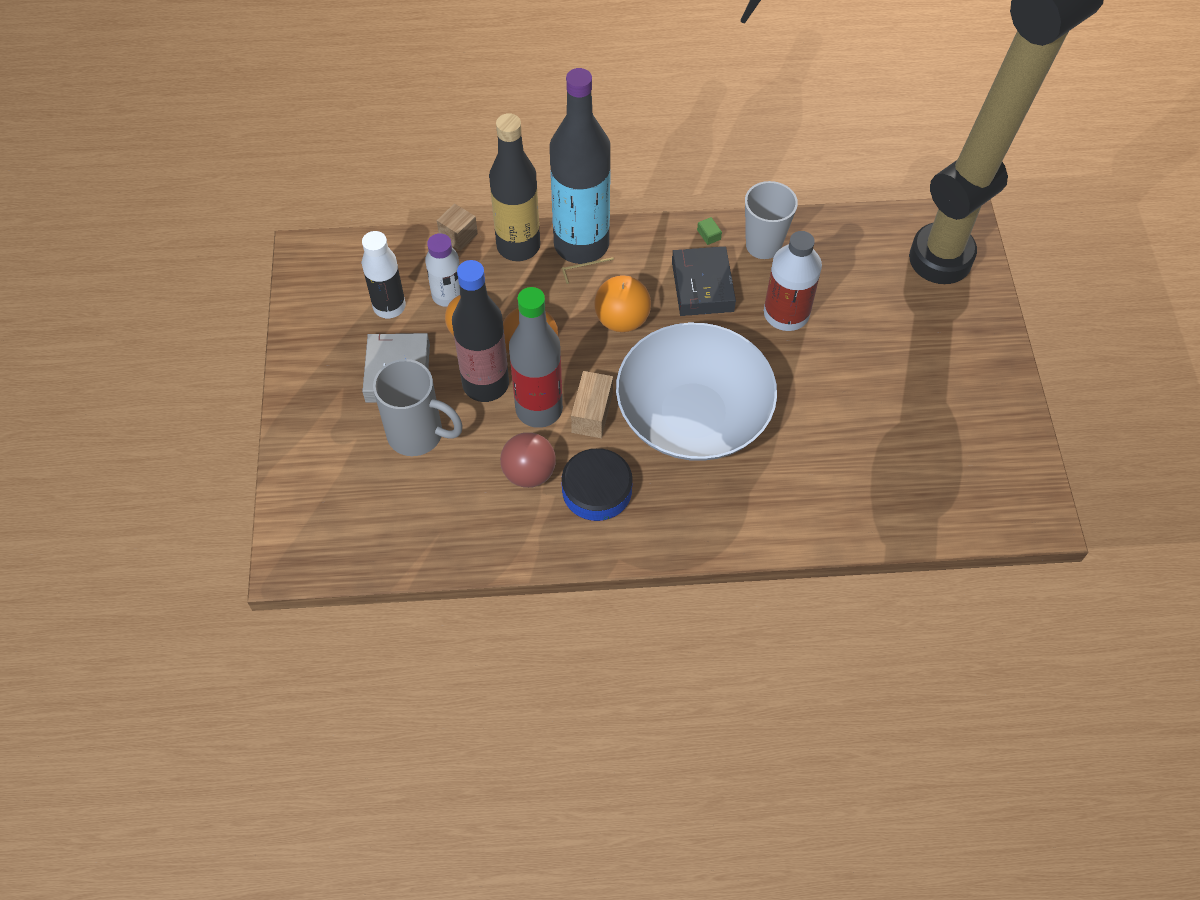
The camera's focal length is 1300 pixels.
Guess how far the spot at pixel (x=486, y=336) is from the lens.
1.53m
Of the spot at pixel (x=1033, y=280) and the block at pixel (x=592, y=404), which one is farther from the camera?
the spot at pixel (x=1033, y=280)
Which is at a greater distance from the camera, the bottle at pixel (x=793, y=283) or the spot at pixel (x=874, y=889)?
the spot at pixel (x=874, y=889)
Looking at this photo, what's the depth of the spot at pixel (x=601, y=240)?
1.73m
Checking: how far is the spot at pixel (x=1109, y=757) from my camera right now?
2.15m
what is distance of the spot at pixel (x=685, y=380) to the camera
1.66m
